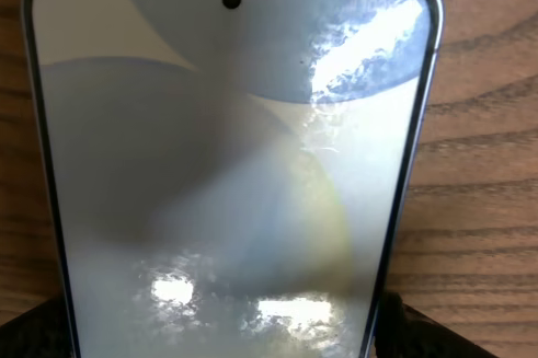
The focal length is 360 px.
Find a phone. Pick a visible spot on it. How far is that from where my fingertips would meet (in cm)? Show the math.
Where the fingertips would meet: at (225, 318), depth ≈ 9.5 cm
Phone: at (230, 103), depth ≈ 6.7 cm
Forward = object depth - fingertip depth = 6.7 - 9.5 = -2.8 cm
Right of the fingertips ≈ 0.1 cm
Down from the fingertips ≈ -5.0 cm
Straight-line distance = √(forward² + right² + down²) = √((-2.8)² + 0.1² + (-5.0)²) = 5.7 cm
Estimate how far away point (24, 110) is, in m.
0.078
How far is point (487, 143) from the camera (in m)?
0.081
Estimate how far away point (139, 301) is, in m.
0.084
